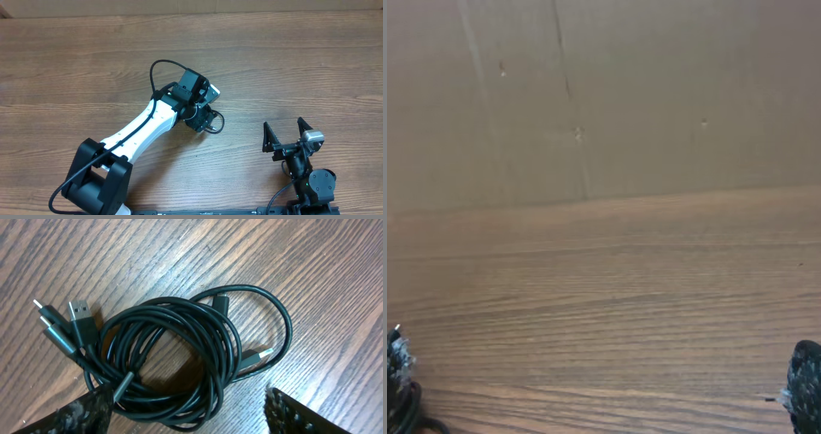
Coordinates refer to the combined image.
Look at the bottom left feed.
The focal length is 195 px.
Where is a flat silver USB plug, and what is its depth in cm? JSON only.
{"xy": [80, 313], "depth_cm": 12.7}
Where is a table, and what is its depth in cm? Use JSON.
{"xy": [311, 255], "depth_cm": 16.4}
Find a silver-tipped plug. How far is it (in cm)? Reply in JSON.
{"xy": [257, 355], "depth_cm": 15.1}
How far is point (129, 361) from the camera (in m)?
0.151
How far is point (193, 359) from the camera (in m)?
0.163
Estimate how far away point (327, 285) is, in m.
0.165
